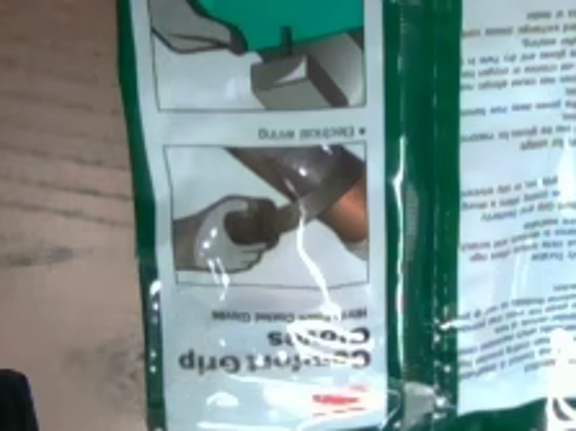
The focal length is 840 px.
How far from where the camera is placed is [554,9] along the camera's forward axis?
20.5 cm

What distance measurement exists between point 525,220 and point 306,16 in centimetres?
8.2

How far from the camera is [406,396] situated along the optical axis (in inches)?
9.41

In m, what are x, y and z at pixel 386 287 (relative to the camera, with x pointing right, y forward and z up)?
(0.026, 0.224, -0.019)

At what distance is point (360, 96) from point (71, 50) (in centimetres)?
7.4

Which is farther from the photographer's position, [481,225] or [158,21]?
[481,225]

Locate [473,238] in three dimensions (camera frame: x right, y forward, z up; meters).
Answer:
(0.050, 0.223, -0.006)

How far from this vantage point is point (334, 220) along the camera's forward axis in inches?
8.49

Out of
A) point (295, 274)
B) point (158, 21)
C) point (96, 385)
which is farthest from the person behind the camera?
point (96, 385)

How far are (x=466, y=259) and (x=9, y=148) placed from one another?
0.400 ft

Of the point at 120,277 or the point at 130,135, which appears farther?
the point at 120,277

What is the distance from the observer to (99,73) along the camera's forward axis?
0.715ft

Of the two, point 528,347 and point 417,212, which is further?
point 528,347

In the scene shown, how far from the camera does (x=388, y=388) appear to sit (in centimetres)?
23.7

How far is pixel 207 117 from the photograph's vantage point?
0.679 feet

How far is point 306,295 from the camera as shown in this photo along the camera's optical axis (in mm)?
224

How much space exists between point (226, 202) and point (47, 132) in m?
0.05

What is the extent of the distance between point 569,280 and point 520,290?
0.049 ft

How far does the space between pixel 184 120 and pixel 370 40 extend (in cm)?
4.9

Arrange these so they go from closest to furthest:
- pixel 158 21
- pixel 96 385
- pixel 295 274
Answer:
pixel 158 21
pixel 295 274
pixel 96 385

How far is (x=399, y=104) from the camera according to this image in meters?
0.21

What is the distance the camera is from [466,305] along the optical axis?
23.1cm

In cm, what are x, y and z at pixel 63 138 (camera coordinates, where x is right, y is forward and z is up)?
(-5.7, 22.3, 2.0)
